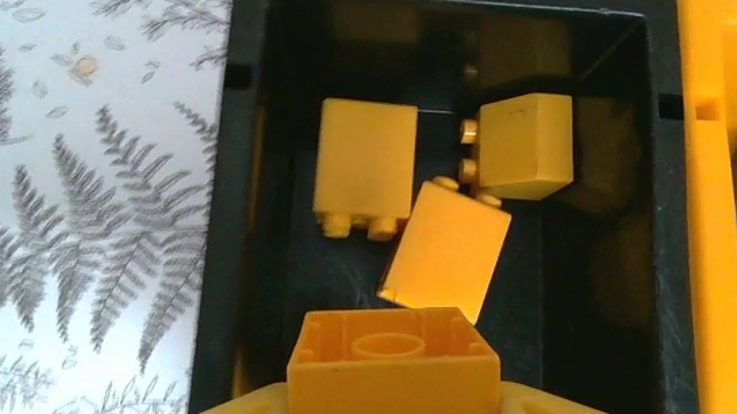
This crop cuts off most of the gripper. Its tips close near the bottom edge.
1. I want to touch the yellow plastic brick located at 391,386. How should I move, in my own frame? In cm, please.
Go 0.1 cm to the left, 1.8 cm up and 1.3 cm back.
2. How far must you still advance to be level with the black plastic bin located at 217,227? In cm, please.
Still 4.0 cm.
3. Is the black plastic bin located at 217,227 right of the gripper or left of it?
Left, no doubt.
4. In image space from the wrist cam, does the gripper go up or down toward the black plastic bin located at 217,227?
Direction: up.
